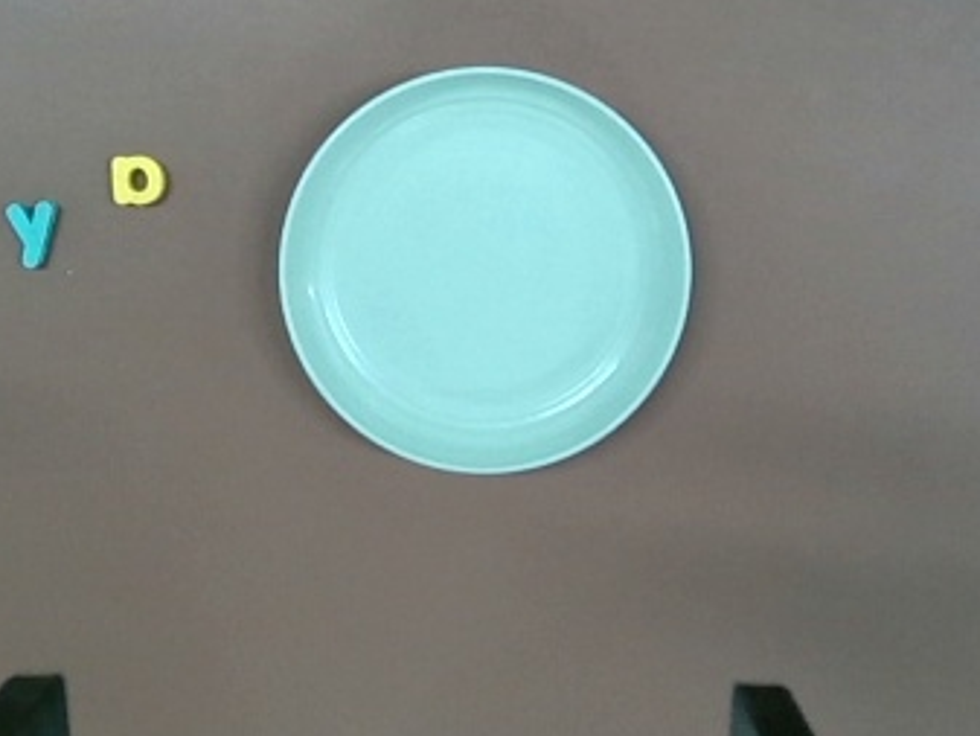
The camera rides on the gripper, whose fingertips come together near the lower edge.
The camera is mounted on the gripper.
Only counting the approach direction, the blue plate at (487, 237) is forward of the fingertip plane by 40.3 centimeters.
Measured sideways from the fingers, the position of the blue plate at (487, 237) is 1.6 centimeters to the right.
